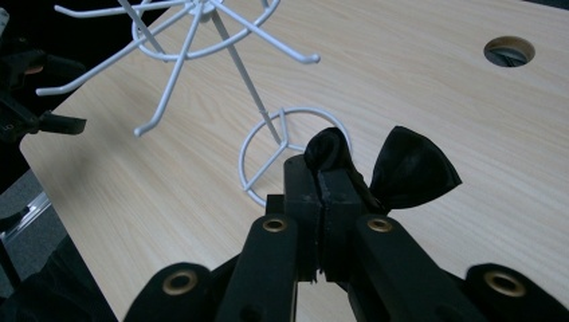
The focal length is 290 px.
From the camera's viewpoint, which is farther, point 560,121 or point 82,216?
point 82,216

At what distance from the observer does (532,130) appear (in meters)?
0.290

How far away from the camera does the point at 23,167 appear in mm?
1295

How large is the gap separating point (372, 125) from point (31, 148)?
551 mm

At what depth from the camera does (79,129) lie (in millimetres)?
336

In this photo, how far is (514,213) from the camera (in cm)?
26.3

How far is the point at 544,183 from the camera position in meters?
0.267

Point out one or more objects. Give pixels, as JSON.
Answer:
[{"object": "black band", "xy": [403, 167]}]

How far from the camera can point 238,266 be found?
59 mm

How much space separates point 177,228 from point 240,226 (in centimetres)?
8.1

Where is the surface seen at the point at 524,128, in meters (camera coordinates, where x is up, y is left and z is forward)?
(0.033, -0.244, 0.294)

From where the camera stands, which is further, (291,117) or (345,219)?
(291,117)

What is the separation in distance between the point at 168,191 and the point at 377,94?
11.44 inches

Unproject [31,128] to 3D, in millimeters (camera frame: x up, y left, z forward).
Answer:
(34, 264, 303)

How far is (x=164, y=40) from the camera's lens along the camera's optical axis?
1.720 ft

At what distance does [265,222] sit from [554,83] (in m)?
0.384

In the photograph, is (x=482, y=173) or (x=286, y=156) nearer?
(x=482, y=173)

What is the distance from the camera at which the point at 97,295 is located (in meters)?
0.355
